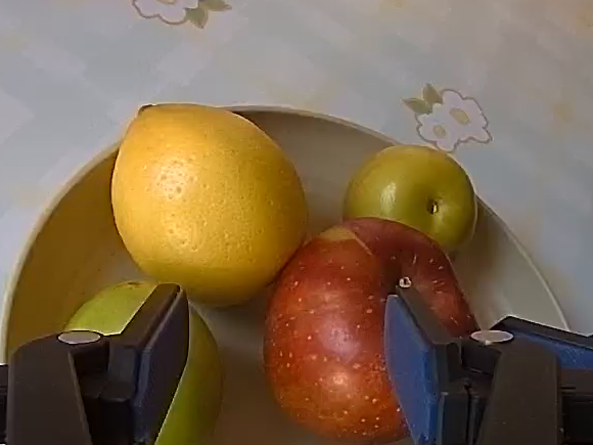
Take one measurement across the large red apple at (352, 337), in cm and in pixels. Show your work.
Actual size ≈ 6.3 cm
Edge pixels: (297, 421), (421, 233)
Size in the image = √((421 − 297)² + (421 − 233)²) = 225 px
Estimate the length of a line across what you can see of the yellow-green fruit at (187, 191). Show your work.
Actual size ≈ 5.7 cm
Edge pixels: (117, 152), (293, 251)
Size in the image = √((293 − 117)² + (251 − 152)²) = 202 px
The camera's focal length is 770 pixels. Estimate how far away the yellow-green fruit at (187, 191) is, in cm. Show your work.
Distance = focal length × actual size ÷ size in the image = 770 × 5.7 ÷ 202 = 21.7 cm
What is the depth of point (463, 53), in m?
0.388
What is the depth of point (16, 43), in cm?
28.2
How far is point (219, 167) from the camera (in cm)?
21.0
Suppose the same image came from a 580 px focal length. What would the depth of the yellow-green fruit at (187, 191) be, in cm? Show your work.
Distance = focal length × actual size ÷ size in the image = 580 × 5.7 ÷ 202 = 16.4 cm
